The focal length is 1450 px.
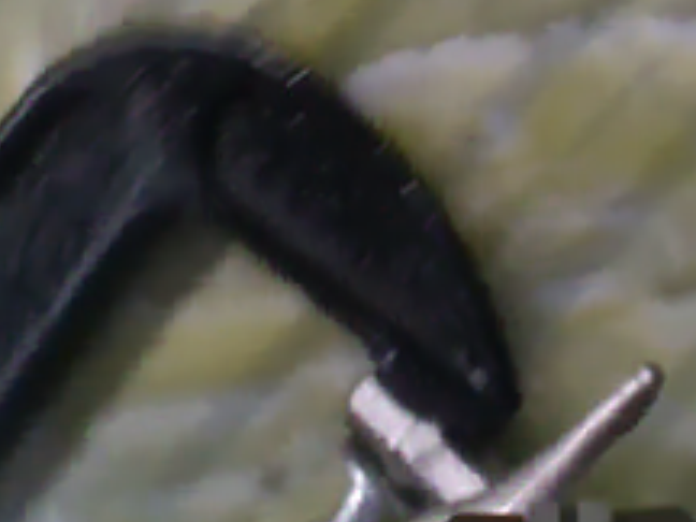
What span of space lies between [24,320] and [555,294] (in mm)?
128

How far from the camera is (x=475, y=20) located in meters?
0.35

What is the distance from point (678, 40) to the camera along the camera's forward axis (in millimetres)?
340

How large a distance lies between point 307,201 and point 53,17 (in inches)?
3.20

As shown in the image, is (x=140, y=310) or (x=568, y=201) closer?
(x=568, y=201)

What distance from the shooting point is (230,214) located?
1.159ft

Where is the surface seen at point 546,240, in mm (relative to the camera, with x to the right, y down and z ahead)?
(48, -5, 355)

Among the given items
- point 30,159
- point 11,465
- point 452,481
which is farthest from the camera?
point 11,465

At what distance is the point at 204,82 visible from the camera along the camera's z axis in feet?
1.15

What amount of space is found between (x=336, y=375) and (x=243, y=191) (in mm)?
54

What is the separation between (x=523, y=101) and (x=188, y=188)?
0.269ft

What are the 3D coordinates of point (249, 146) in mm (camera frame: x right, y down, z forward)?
(-23, -27, 350)

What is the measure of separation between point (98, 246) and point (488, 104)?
9.9 centimetres

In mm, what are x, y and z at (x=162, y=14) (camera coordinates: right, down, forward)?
(-45, -61, 366)

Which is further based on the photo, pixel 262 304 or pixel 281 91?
pixel 262 304

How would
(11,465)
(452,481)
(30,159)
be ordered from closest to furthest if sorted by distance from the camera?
1. (452,481)
2. (30,159)
3. (11,465)

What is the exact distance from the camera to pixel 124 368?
1.257 ft

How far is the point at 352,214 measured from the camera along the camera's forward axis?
0.35m

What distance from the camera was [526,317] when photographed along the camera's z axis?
35.9 centimetres

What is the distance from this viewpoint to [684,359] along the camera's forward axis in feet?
1.15

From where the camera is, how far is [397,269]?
1.133 feet

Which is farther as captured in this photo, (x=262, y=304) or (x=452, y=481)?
(x=262, y=304)
